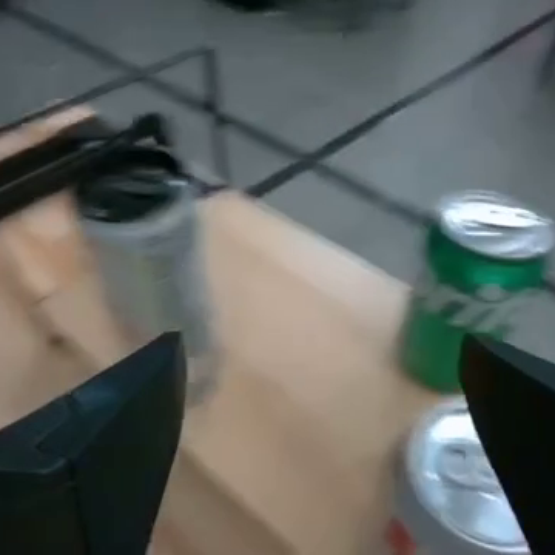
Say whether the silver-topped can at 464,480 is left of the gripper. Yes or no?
no
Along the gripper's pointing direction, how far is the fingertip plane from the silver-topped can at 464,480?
about 0.036m
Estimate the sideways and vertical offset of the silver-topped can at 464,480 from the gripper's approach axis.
0.048m right, 0.067m down
